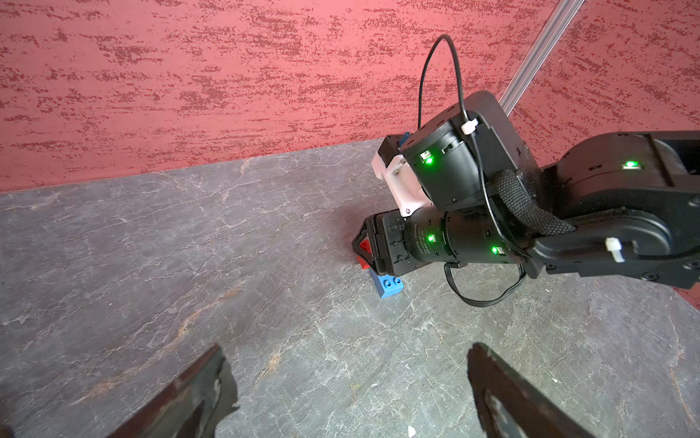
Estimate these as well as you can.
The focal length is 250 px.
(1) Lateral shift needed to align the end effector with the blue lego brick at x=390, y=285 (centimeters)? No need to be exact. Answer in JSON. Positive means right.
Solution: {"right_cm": 6}
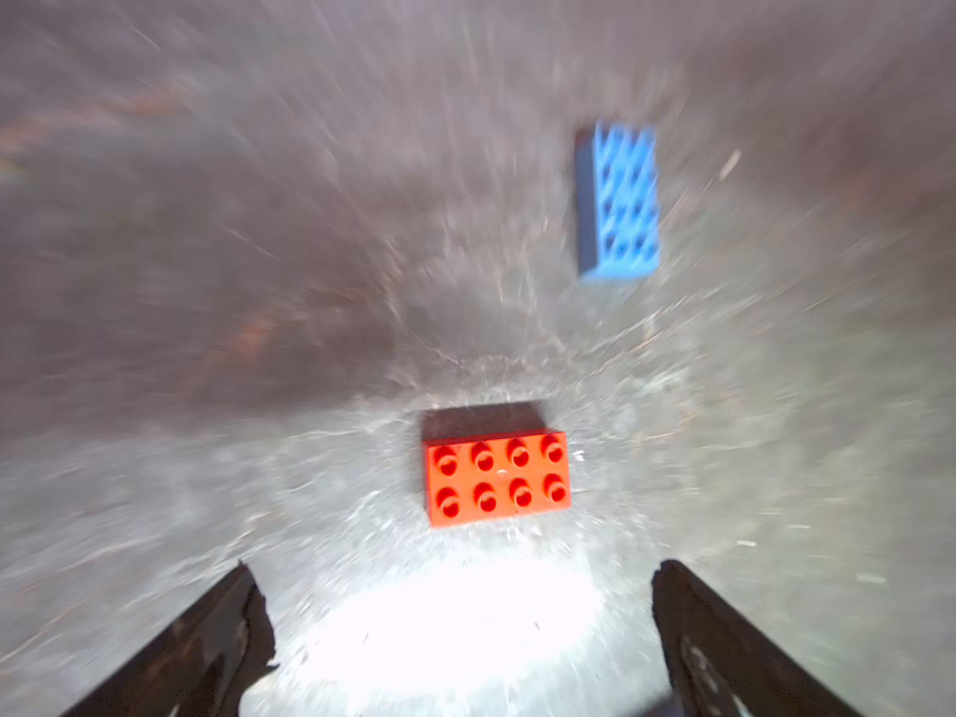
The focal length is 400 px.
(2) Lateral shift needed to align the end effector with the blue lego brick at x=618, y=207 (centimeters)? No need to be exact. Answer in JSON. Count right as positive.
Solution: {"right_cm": 8}
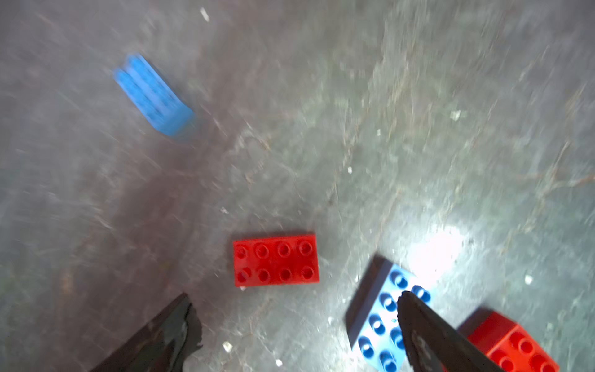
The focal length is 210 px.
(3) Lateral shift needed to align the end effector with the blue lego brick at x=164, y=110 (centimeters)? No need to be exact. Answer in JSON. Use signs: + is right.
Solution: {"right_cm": -11}
